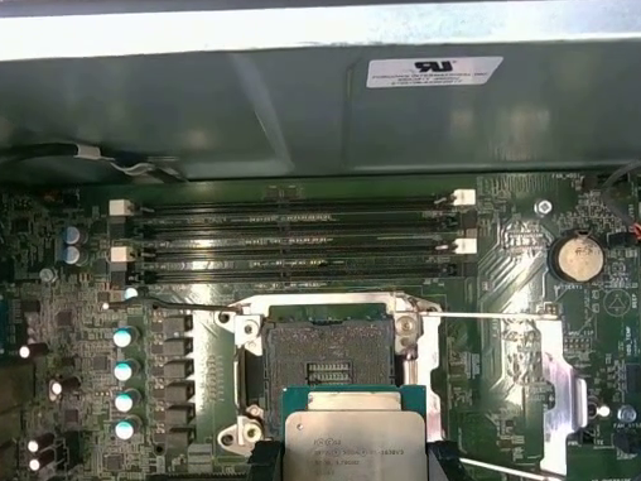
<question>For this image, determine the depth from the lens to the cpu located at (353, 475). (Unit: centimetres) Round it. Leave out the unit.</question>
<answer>15</answer>
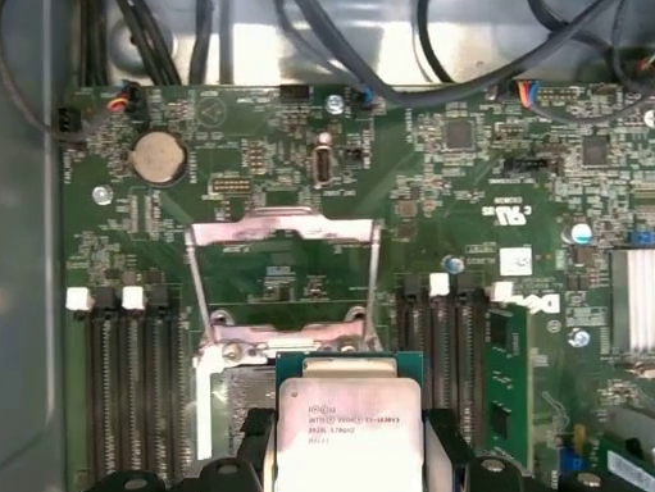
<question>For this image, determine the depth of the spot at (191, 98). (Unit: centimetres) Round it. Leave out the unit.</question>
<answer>20</answer>
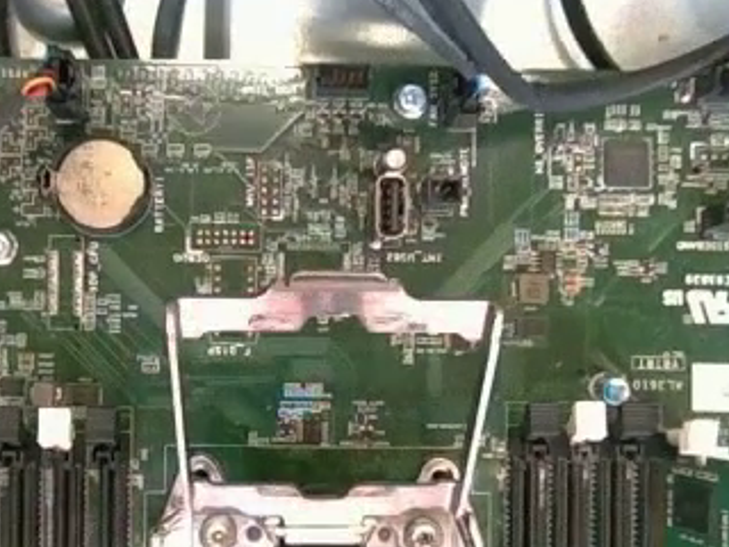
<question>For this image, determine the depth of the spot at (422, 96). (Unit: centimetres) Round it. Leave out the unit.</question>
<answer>22</answer>
